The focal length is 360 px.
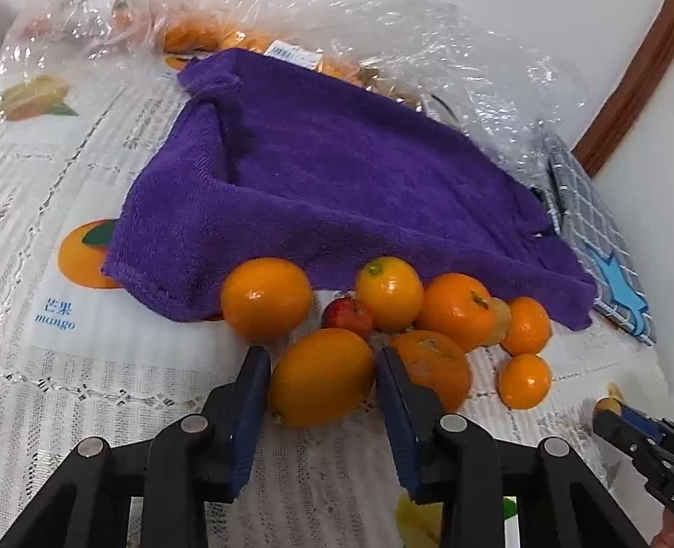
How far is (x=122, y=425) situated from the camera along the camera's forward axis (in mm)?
92

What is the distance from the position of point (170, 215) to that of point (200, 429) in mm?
85

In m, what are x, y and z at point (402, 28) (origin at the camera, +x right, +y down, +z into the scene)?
(0.085, -0.305, 0.360)

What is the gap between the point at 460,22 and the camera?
0.380 metres

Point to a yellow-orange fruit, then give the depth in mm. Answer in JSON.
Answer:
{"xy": [320, 388], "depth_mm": 109}

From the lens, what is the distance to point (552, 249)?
0.305 m

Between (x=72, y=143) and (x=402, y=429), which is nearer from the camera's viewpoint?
(x=402, y=429)

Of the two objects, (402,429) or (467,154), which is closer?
(402,429)

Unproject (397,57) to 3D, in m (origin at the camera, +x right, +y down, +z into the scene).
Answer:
(0.077, -0.264, 0.372)

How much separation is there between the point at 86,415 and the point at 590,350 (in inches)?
14.45

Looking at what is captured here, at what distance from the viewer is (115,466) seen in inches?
2.43

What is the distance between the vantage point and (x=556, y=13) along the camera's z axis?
0.390 metres

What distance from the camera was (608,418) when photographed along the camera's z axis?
0.570 feet

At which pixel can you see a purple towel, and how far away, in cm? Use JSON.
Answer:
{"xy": [328, 189], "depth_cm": 22.2}

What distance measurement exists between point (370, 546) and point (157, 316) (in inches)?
4.61

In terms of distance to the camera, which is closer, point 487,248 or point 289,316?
point 289,316

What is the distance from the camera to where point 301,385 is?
0.355ft

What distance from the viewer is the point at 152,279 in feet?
0.383

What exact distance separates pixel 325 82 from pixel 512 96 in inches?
9.70
